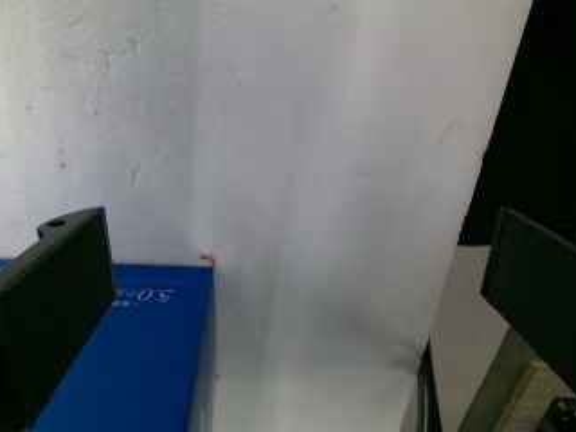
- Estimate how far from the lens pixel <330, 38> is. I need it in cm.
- 18.2 cm
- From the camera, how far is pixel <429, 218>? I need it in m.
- 0.228 m
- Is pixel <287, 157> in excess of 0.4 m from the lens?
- no
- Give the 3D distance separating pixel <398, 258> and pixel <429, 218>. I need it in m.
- 0.030 m
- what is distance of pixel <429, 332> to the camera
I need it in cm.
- 26.8 cm
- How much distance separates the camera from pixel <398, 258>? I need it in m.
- 0.239 m
